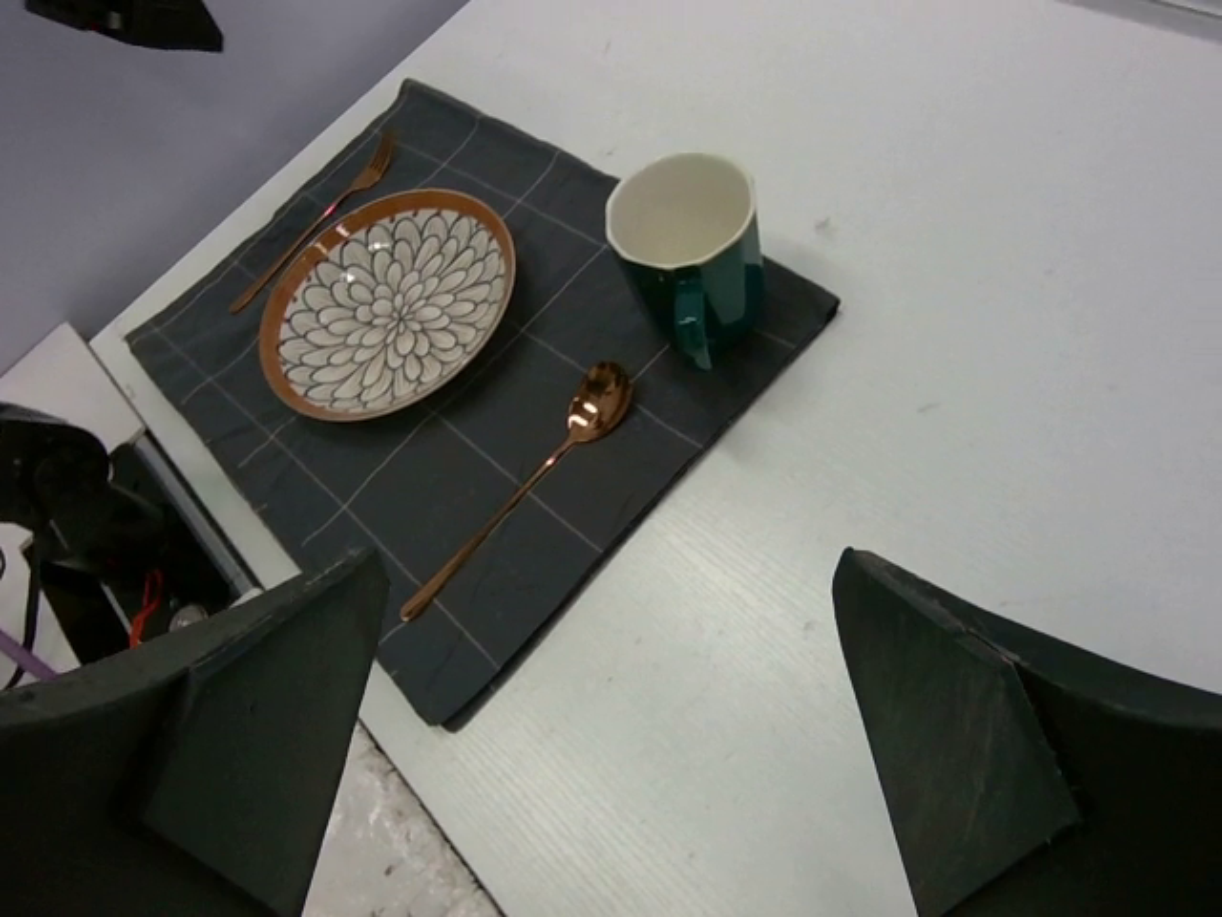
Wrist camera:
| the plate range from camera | 580 millimetres |
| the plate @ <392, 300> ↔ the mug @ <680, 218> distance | 257 millimetres |
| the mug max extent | 112 millimetres |
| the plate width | 204 millimetres |
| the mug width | 74 millimetres |
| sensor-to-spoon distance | 473 millimetres |
